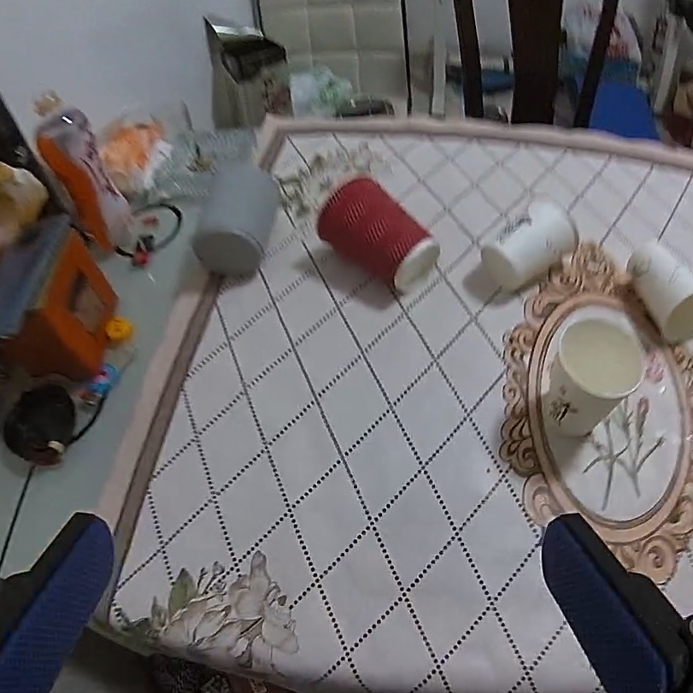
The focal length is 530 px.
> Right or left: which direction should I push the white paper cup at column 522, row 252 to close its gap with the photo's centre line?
left
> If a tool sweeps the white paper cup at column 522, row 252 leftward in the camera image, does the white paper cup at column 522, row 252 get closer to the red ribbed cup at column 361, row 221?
yes
